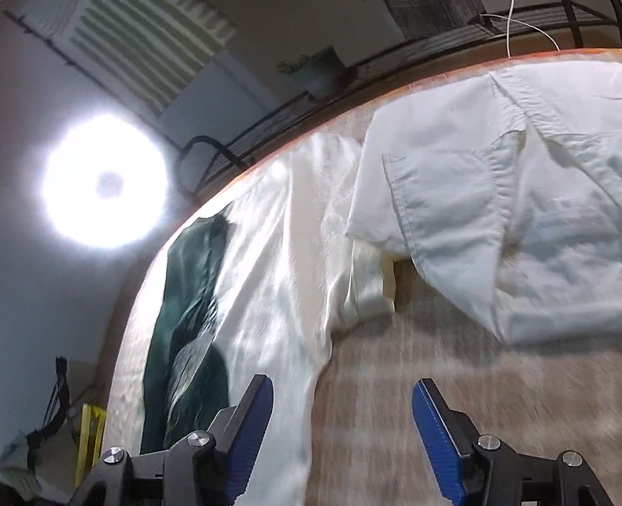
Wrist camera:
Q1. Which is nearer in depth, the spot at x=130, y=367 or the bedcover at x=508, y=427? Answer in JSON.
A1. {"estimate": "bedcover at x=508, y=427"}

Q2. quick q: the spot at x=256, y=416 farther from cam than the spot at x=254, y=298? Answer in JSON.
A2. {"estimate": false}

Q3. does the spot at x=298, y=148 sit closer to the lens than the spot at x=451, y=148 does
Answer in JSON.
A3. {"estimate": false}

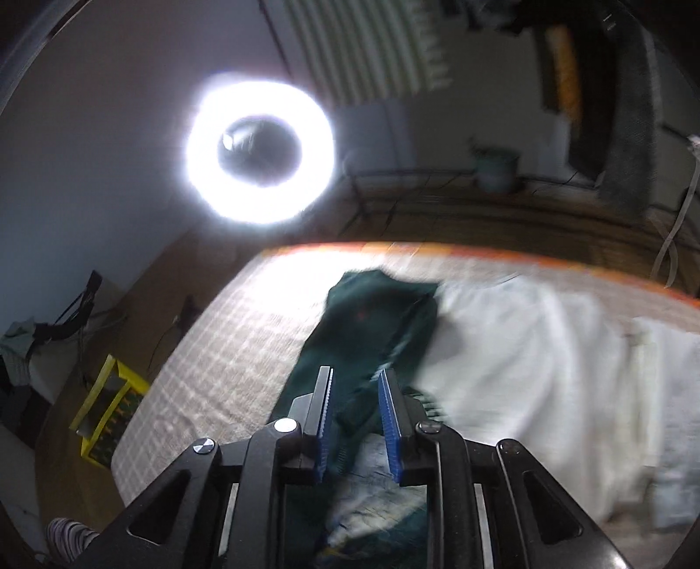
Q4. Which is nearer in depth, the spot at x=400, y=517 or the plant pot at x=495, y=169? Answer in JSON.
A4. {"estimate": "spot at x=400, y=517"}

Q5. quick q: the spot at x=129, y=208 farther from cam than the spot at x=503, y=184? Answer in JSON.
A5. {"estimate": true}

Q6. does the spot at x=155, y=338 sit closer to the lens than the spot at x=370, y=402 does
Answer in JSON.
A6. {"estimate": false}

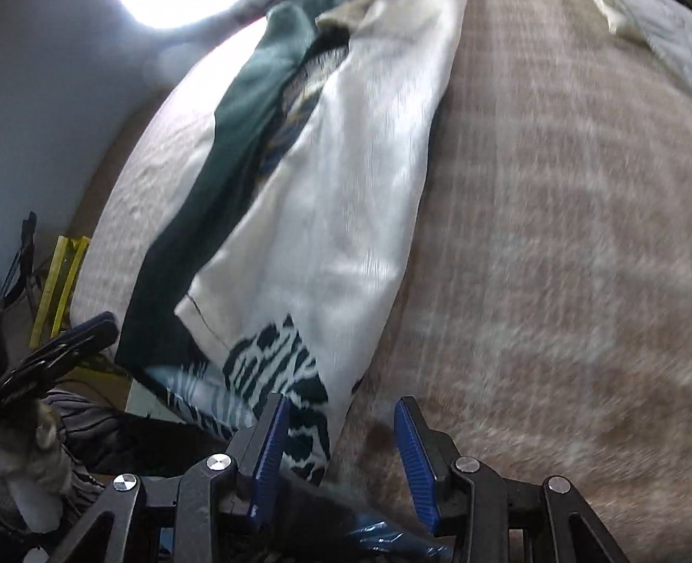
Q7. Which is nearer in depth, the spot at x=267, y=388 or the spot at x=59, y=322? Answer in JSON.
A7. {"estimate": "spot at x=267, y=388"}

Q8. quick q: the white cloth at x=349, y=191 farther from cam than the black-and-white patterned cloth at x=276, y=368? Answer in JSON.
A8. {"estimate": true}

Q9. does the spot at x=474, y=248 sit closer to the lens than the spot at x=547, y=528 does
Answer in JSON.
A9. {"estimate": false}

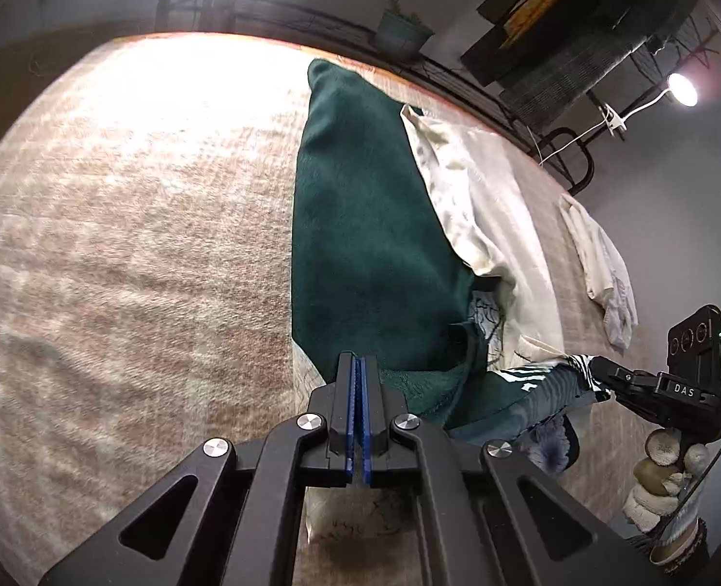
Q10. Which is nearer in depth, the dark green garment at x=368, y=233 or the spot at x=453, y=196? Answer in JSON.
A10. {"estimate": "dark green garment at x=368, y=233"}

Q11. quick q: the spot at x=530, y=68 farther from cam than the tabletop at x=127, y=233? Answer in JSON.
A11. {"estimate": true}

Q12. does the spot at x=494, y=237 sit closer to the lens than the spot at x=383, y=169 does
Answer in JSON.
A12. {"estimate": false}

